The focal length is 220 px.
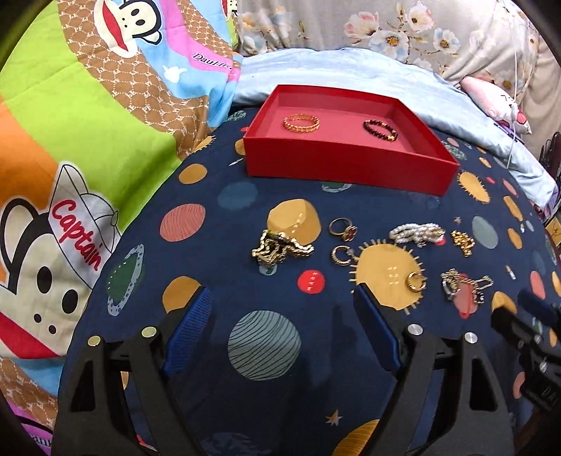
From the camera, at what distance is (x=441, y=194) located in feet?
0.680

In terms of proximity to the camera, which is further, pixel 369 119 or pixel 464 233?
pixel 369 119

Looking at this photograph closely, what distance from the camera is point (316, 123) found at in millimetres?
308

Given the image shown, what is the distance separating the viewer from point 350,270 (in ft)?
0.523

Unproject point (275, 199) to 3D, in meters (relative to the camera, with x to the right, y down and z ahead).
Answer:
(-0.005, -0.028, 0.210)

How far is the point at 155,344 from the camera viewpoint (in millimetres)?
63

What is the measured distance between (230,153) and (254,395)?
27.2 cm

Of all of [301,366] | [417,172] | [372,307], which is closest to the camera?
[372,307]

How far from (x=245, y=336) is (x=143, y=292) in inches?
3.70

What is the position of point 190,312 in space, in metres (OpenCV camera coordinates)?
(-0.041, 0.039, 0.087)

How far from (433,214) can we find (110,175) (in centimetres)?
34.4

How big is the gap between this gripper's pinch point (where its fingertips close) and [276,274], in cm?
3.0

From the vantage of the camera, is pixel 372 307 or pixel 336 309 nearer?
pixel 372 307

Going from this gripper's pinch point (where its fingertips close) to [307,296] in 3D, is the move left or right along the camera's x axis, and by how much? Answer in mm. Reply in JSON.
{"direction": "right", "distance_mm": 19}

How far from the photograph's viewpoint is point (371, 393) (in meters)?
0.099

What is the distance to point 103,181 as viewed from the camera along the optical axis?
0.520 ft

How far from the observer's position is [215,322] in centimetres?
13.6

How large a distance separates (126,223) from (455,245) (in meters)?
0.357

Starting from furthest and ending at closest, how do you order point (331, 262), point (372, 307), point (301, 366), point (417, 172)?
1. point (417, 172)
2. point (331, 262)
3. point (301, 366)
4. point (372, 307)

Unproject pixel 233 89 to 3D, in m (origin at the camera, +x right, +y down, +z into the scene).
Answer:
(-0.097, -0.285, 0.373)

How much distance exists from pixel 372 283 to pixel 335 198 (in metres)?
0.093

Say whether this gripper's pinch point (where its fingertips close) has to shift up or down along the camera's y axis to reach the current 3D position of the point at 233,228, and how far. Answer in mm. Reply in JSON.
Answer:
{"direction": "up", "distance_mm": 35}

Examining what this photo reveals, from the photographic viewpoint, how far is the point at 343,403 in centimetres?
9.7

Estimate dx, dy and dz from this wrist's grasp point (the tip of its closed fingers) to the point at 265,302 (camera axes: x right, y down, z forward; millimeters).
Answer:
(-11, 18, 15)

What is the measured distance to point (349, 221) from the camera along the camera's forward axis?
187 millimetres

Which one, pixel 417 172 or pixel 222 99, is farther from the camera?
pixel 222 99
